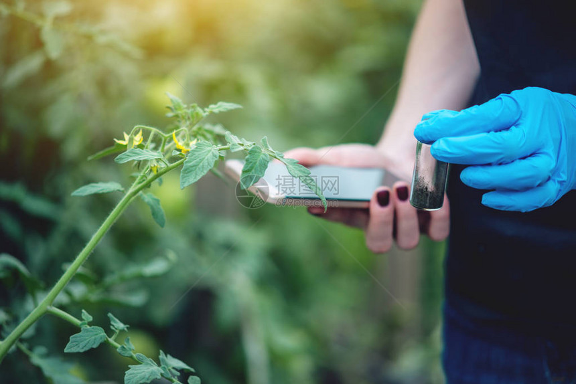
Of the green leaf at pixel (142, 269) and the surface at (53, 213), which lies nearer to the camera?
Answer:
green leaf at pixel (142, 269)
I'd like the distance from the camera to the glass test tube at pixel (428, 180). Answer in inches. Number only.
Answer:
18.3
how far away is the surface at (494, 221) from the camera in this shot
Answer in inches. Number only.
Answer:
20.4
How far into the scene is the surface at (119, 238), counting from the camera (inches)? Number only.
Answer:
28.6
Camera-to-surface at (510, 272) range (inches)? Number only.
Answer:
20.4
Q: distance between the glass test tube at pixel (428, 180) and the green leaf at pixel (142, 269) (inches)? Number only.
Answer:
8.5
